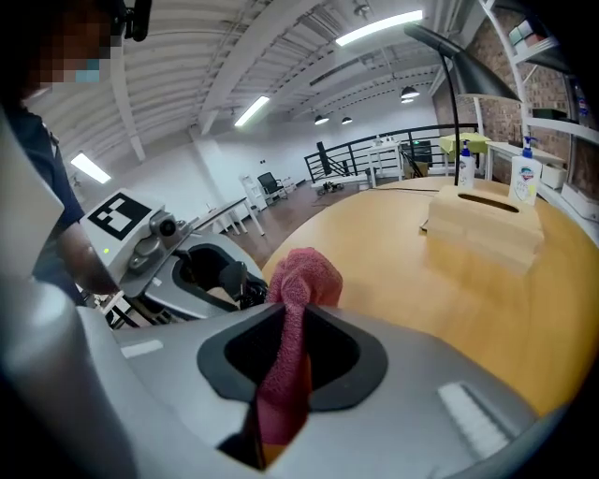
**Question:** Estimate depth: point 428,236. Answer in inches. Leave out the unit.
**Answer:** 9.1

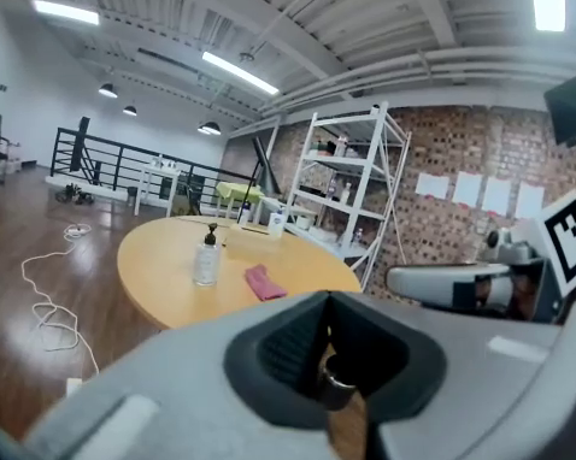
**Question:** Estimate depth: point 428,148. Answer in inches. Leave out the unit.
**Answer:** 48.8

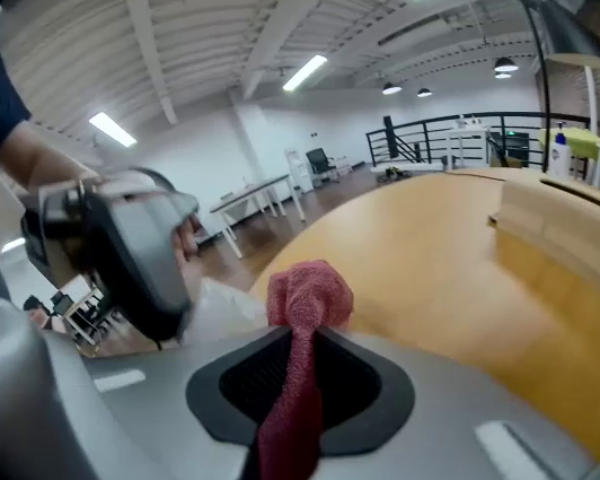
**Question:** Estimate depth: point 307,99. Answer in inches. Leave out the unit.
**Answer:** 137.4

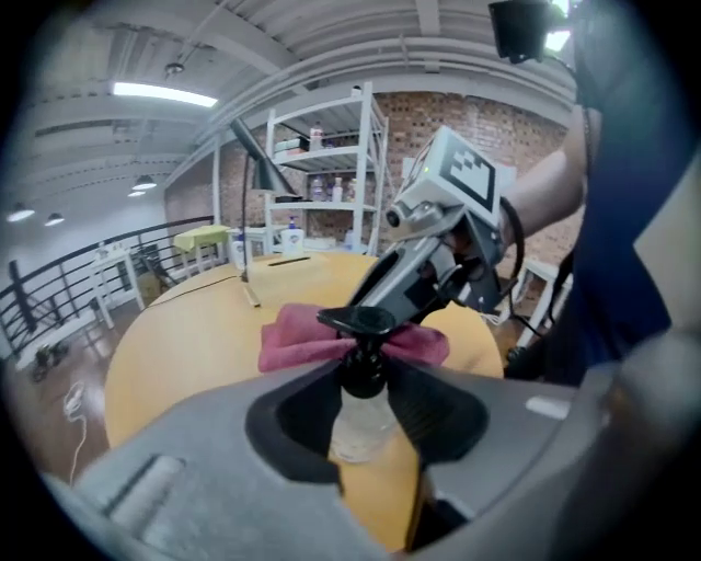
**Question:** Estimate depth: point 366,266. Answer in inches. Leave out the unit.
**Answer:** 26.2

